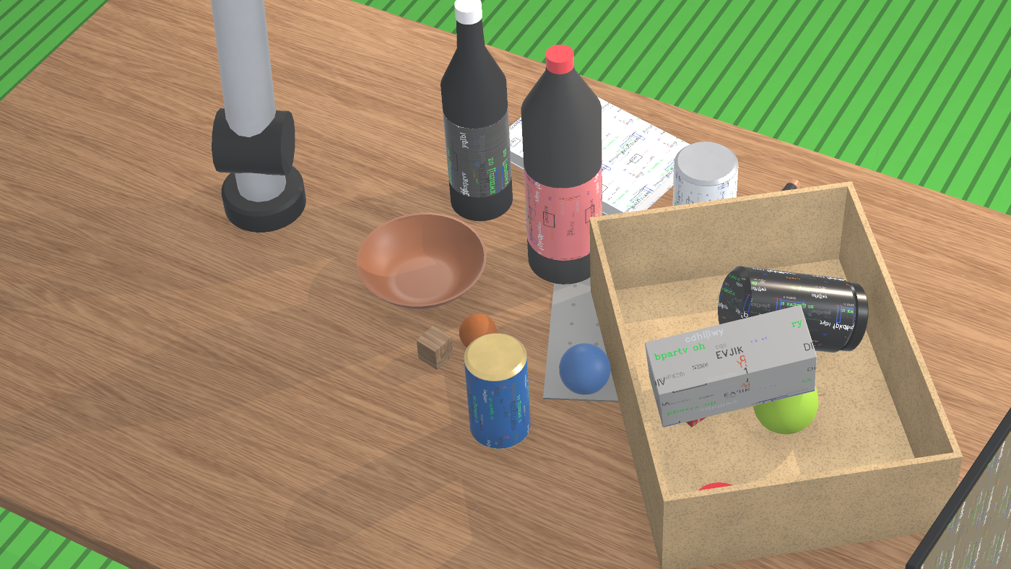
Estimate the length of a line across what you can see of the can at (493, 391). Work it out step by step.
Physical size: about 6.4 cm
Edges: (467, 393), (528, 389)
Apparent size = sqrt((528 - 467)^2 + (393 - 389)^2) = 61 px
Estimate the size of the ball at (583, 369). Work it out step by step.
Physical size: about 5.5 cm
Edges: (566, 387), (602, 351)
Apparent size = sqrt((602 - 566)^2 + (387 - 351)^2) = 51 px
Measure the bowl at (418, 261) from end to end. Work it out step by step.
Physical size: about 15.0 cm
Edges: (357, 261), (485, 261)
Apparent size = 485 - 357 = 128 px
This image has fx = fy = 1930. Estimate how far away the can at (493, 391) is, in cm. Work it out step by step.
Depth = focal length * physical size / apparent size = 1930 * 6.4 / 61 = 202.5 cm
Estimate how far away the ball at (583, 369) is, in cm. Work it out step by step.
Depth = focal length * physical size / apparent size = 1930 * 5.5 / 51 = 208.1 cm
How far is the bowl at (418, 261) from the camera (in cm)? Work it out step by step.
Depth = focal length * physical size / apparent size = 1930 * 15.0 / 128 = 226.2 cm
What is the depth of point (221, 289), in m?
2.268
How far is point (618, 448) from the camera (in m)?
2.079
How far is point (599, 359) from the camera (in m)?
2.098
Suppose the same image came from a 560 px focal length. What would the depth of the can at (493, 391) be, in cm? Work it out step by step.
Depth = focal length * physical size / apparent size = 560 * 6.4 / 61 = 58.8 cm
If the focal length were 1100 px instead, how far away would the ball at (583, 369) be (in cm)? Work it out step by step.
Depth = focal length * physical size / apparent size = 1100 * 5.5 / 51 = 118.6 cm
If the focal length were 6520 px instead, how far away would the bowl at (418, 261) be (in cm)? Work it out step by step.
Depth = focal length * physical size / apparent size = 6520 * 15.0 / 128 = 764.1 cm
